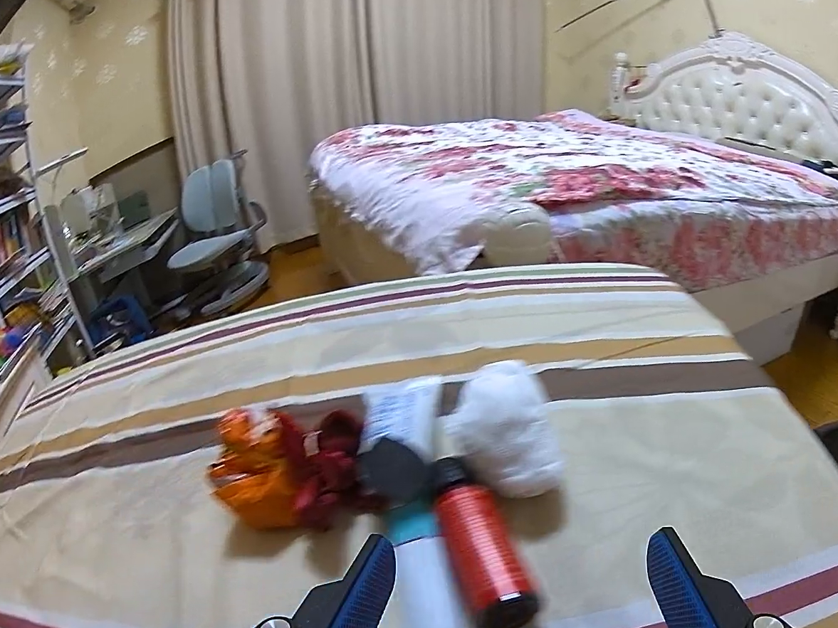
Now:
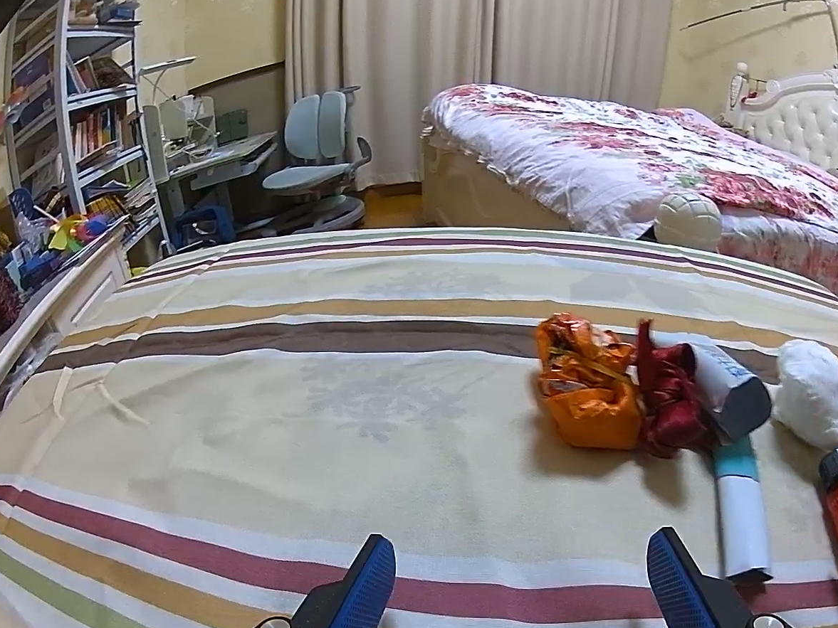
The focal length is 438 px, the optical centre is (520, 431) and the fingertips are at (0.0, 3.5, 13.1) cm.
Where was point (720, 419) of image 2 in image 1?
[371, 484]
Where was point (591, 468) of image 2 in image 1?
[265, 548]
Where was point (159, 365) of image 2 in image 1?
[36, 491]
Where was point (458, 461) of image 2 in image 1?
[180, 552]
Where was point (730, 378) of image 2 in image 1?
[372, 440]
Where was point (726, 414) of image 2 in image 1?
[376, 477]
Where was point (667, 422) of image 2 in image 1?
[298, 500]
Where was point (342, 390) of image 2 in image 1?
[132, 497]
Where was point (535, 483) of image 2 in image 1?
[222, 566]
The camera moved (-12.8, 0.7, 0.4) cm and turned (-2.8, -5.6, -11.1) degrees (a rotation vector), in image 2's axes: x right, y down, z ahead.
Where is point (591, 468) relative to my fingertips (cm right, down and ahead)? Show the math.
Match in image 1: (265, 548)
Lens distortion: too large to triangulate
Estimated depth ≈ 17.0 cm
Right of the camera = (x - centre x) · depth / focal length = (591 - 520) · 17.0 / 438 = 2.8 cm
Down from the camera = (y - centre y) · depth / focal length = (468 - 431) · 17.0 / 438 = 1.4 cm
From the fingertips = (right, down, depth) - fingertips = (2.8, 1.4, 17.0) - (0.0, 3.5, 13.1) = (2.8, -2.1, 3.9) cm
Between the fingers? no
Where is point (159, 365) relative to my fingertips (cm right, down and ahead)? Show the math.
Match in image 1: (36, 491)
Lens distortion: too large to triangulate
Estimated depth ≈ 20.5 cm
Right of the camera ≈ -22.9 cm
Down from the camera ≈ -4.1 cm
From the fingertips = (right, down, depth) - fingertips = (-22.9, -4.1, 20.5) - (0.0, 3.5, 13.1) = (-22.9, -7.6, 7.4) cm
Between the fingers? no
